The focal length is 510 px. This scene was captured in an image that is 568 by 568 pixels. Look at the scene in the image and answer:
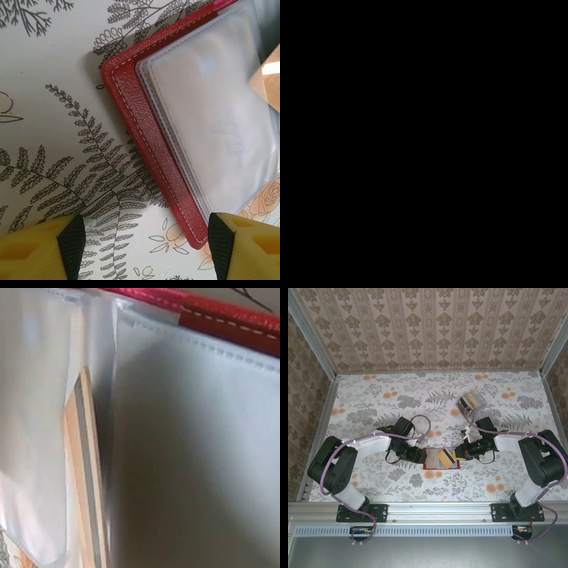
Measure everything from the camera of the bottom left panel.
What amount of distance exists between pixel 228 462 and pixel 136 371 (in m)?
0.031

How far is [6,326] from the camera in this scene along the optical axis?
0.159 m

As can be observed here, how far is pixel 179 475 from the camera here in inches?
4.24

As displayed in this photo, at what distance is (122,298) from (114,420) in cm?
2.8

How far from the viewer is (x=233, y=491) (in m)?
0.096

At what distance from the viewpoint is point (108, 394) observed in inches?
4.89

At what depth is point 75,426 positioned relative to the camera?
129 mm

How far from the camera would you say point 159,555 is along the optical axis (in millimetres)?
119

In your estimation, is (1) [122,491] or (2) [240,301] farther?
(1) [122,491]

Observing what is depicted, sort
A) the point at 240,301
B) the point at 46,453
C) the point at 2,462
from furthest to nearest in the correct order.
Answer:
the point at 2,462 > the point at 46,453 > the point at 240,301

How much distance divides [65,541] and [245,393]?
8.5 cm

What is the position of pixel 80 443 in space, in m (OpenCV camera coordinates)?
(-0.015, 0.004, 0.126)

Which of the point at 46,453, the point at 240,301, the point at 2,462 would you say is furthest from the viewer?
the point at 2,462

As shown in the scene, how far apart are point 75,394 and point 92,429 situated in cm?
1.5

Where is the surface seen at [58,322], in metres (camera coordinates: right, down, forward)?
(-0.021, -0.027, 0.134)

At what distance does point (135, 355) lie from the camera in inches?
4.46

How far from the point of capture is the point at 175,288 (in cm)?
11.0

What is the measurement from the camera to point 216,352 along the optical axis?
0.094 metres

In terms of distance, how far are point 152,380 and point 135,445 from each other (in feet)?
0.056

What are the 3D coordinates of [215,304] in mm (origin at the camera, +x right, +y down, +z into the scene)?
(14, -22, 97)

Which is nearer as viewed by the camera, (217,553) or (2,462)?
(217,553)

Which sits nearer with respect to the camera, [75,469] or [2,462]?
[75,469]

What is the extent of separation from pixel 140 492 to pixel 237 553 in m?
0.031
